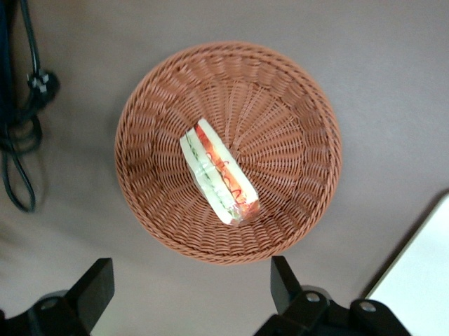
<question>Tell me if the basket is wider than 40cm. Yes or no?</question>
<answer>No.</answer>
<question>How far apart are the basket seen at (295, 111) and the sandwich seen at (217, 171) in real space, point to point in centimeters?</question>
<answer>13.8cm.</answer>
